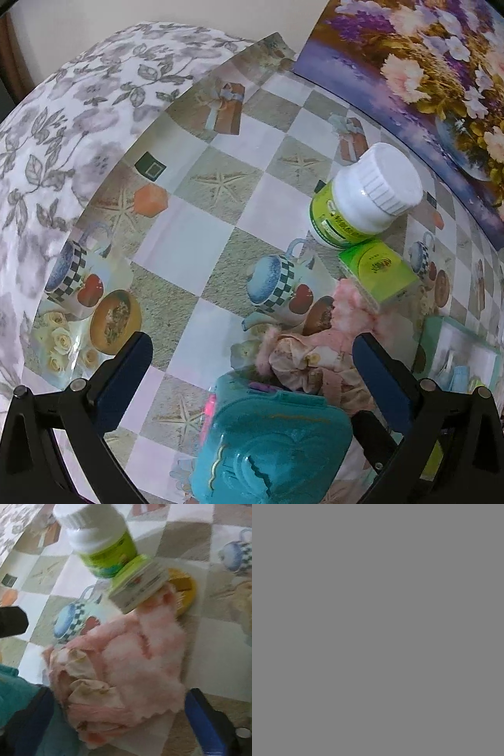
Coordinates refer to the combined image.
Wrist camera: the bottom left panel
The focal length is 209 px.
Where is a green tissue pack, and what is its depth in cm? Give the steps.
Pixel: (138, 587)
Opposite edges: (112, 601), (159, 562)
Span in pixels = sqrt((159 - 112)^2 + (601 - 562)^2) = 61 px
Physical span ≈ 4.6 cm
Depth = focal length * physical span / span in pixels = 209 * 4.6 / 61 = 15.8 cm
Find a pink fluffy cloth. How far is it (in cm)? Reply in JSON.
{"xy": [124, 666], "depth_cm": 14.7}
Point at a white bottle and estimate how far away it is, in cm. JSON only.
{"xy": [97, 530], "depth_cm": 16.1}
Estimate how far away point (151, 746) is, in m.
0.153
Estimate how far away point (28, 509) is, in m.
0.420
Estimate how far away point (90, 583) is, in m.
0.241
